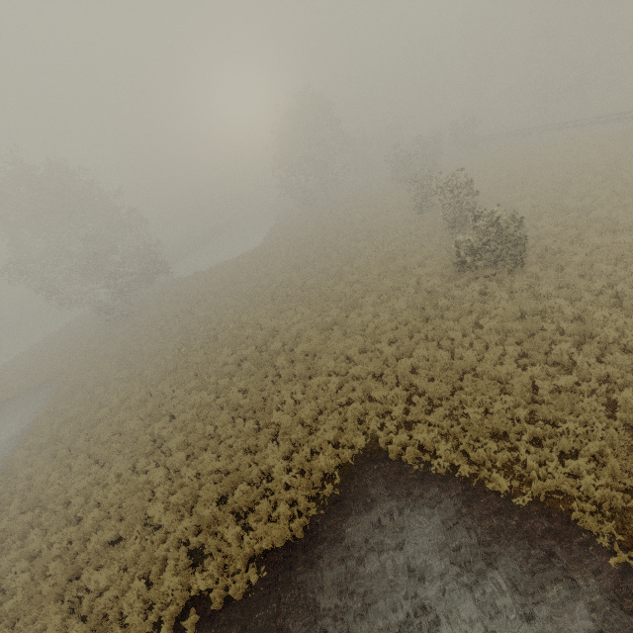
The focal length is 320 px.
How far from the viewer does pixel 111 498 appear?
40.8ft

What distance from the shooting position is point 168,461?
1305 cm

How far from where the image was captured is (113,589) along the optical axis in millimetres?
9102

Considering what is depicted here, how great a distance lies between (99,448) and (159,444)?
415 centimetres

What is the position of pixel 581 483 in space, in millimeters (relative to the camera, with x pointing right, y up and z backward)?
(6031, -3799, -7215)

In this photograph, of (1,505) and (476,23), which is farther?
(476,23)

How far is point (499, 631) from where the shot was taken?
5930 millimetres

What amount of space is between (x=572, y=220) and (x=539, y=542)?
15620 mm

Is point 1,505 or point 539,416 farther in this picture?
point 1,505

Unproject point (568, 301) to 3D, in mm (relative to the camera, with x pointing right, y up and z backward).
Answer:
(8935, 544, -11234)

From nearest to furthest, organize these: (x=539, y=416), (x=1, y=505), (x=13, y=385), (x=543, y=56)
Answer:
(x=539, y=416) → (x=1, y=505) → (x=13, y=385) → (x=543, y=56)

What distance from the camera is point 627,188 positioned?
1634 cm

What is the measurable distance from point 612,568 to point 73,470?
19231 mm

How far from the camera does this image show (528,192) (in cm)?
2083

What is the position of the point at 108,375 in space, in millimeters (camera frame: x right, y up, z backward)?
(-15829, -4474, -24062)

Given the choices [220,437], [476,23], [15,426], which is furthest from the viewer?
[476,23]

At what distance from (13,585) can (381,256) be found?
74.4 ft

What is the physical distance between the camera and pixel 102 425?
1836 centimetres

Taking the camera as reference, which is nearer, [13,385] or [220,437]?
[220,437]

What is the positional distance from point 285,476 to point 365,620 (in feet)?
12.8
